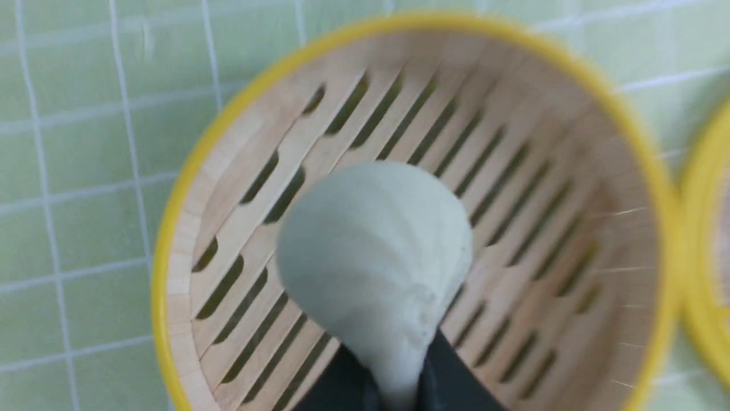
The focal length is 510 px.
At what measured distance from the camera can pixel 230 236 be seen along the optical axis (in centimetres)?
23.8

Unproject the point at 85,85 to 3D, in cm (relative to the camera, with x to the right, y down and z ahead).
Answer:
(-15.2, -6.9, 28.0)

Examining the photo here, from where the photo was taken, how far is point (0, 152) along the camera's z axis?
0.910 ft

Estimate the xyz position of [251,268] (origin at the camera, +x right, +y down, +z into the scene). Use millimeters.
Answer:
(-54, 26, 241)

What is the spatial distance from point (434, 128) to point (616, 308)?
0.120 meters

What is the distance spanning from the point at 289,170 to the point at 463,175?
8.4cm

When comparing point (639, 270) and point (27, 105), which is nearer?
point (639, 270)

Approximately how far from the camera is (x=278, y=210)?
245 mm

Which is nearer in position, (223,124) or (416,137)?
(223,124)

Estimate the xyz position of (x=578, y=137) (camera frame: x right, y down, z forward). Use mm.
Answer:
(101, -36, 248)

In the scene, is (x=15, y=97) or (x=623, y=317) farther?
(x=15, y=97)

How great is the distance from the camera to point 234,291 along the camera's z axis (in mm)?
239

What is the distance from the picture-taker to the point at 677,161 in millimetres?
277

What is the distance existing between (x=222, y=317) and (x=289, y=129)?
0.093 m

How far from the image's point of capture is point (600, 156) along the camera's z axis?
247mm

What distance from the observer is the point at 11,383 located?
0.268 metres

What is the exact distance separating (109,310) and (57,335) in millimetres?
30

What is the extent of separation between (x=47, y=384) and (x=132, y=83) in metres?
0.164

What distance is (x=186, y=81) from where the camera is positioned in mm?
280

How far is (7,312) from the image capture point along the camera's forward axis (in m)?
0.271

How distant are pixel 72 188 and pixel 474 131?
213 mm
